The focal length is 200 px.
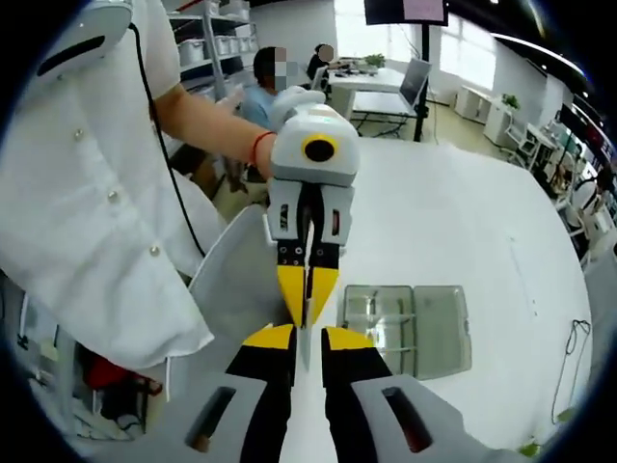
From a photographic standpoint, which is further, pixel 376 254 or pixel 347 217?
pixel 376 254

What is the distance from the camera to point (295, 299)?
14.4 centimetres

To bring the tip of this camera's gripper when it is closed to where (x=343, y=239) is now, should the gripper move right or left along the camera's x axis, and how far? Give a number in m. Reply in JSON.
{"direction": "right", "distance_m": 0.025}

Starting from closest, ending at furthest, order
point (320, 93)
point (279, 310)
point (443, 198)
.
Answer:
point (320, 93)
point (279, 310)
point (443, 198)

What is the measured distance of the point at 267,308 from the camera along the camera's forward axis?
1.076ft

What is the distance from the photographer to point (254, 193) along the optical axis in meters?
1.726

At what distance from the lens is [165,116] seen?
0.242m

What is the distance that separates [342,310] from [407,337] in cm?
12.5

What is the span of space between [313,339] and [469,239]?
1.408 ft

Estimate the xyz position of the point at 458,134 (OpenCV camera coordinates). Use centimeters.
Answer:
(240.0, -163.8, 233.0)

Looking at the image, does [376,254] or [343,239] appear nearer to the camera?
[343,239]

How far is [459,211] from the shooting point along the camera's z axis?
1.467 feet

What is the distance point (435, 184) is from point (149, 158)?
671 millimetres

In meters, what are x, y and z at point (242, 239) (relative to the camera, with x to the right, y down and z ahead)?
(-0.103, 0.005, 0.304)

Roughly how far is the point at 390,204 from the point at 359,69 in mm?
2664

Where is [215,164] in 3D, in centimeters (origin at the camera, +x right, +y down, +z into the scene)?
(-89.6, -68.6, 172.2)

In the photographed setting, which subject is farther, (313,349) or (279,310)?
(279,310)

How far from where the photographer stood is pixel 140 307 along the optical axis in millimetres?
154

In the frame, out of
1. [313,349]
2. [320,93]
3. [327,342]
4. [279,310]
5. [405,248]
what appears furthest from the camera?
[405,248]

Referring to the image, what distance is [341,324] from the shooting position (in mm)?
324

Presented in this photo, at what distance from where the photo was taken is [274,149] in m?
0.156

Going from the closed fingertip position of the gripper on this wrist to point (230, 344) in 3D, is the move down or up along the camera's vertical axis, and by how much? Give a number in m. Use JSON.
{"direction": "down", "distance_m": 0.096}

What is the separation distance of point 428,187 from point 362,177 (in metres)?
0.201

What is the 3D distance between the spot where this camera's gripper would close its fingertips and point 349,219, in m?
0.098

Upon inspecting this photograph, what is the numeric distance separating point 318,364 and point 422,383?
7.32 inches

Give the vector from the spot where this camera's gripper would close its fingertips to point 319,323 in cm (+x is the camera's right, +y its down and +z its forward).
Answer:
(1.4, 8.8, 20.3)

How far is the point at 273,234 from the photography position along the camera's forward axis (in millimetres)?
162
